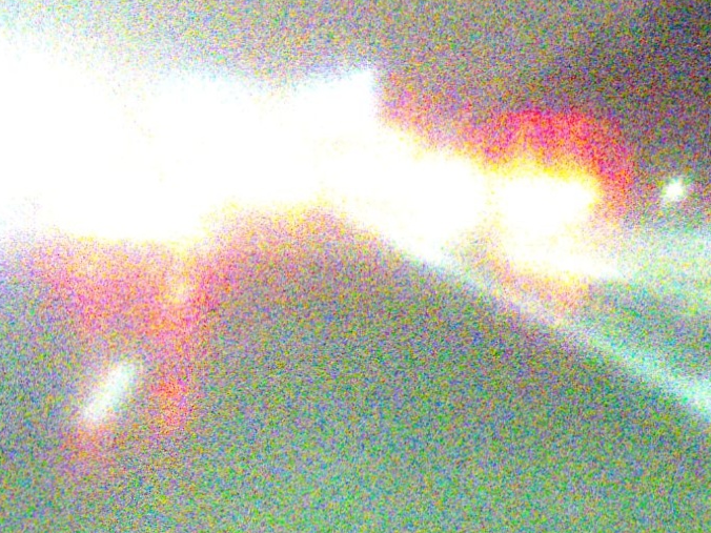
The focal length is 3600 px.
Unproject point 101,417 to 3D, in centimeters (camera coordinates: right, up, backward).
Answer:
(-150, -89, -2139)

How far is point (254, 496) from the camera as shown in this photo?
1647 cm

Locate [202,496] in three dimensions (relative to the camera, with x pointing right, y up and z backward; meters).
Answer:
(-0.69, -1.03, -16.32)

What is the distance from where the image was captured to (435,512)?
16.1 m

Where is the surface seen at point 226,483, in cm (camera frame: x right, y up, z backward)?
(-59, -99, -1660)

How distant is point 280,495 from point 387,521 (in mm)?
1361

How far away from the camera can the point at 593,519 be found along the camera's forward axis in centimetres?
1563

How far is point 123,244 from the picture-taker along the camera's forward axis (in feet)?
176

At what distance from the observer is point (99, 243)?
53.6 meters

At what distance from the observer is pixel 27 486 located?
53.9 ft

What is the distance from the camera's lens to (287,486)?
16.5m

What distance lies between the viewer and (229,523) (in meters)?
15.6

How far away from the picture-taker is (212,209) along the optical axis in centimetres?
5378
